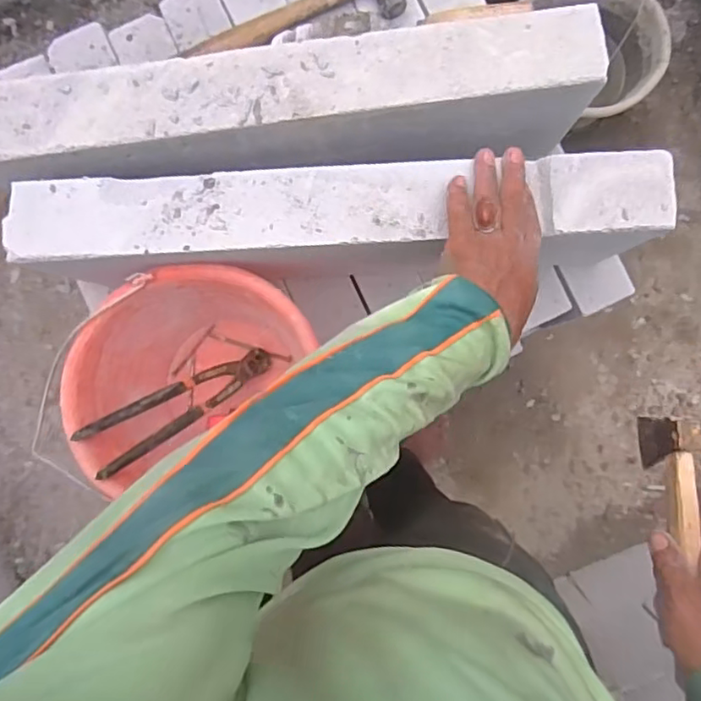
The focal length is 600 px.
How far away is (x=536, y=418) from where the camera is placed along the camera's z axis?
1.283 meters

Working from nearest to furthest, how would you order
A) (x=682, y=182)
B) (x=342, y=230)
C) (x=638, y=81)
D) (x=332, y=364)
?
(x=332, y=364), (x=342, y=230), (x=638, y=81), (x=682, y=182)

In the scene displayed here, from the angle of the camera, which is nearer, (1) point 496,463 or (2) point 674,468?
(2) point 674,468

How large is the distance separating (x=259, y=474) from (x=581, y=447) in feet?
3.830

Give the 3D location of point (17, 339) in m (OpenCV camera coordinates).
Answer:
(-0.702, -0.028, 1.319)

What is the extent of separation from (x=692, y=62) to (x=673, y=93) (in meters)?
0.074

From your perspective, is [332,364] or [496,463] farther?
[496,463]

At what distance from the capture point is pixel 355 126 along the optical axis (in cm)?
56.6

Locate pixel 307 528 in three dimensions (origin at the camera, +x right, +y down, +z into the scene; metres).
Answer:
(-0.023, 0.097, 0.342)

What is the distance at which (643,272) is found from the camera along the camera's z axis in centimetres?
123.7

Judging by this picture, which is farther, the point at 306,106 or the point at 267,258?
the point at 267,258

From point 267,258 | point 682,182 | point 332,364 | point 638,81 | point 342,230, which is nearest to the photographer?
point 332,364

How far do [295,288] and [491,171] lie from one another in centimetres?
30.7

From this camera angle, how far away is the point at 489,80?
525 millimetres

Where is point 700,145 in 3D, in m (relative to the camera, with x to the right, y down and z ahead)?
(0.743, -0.436, 1.212)

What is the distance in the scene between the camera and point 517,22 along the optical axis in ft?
1.731

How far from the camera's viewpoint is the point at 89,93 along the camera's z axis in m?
0.537

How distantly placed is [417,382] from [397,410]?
0.076ft

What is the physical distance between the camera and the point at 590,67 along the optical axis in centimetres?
51.7

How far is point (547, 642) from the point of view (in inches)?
15.62

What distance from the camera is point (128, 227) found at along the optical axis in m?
0.539

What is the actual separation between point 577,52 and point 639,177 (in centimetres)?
12.6

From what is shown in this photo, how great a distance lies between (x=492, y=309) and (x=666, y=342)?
976 millimetres
